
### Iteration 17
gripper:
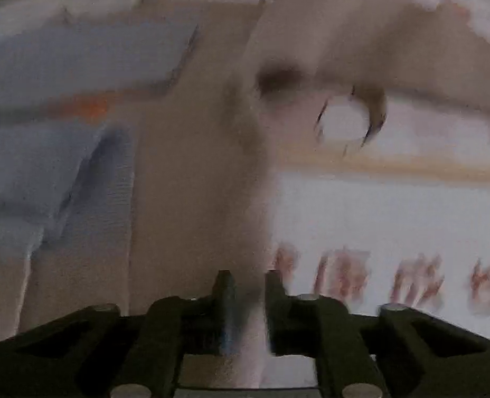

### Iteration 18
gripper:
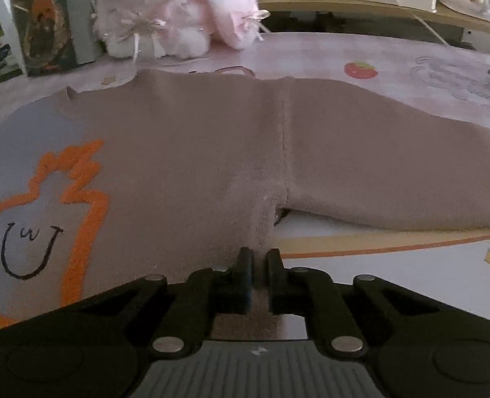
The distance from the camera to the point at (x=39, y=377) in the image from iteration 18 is 0.041 m.
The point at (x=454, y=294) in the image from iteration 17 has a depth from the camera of 0.165 m.
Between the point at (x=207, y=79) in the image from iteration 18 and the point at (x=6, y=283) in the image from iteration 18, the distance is 0.253 m.
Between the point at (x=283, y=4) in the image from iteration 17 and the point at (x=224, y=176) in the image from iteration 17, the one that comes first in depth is the point at (x=224, y=176) in the image from iteration 17.
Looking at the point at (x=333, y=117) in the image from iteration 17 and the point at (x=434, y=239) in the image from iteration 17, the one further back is the point at (x=333, y=117) in the image from iteration 17.
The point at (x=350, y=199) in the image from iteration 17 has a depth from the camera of 0.204 m.
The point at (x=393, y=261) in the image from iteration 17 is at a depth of 0.181 m.
